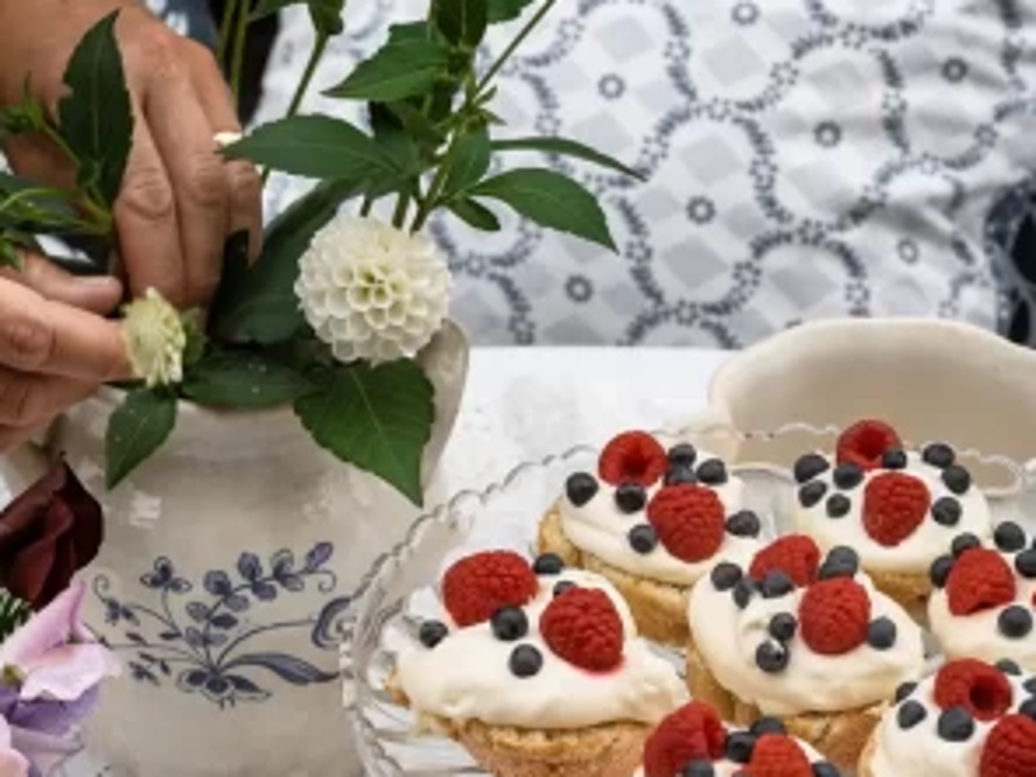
Looking at the cupcake with white frosting near (537, 673), how wide is it?
Answer: 0.3 feet
How much distance separates the camera from the white pillow near (775, 15)?
Answer: 7.1 feet
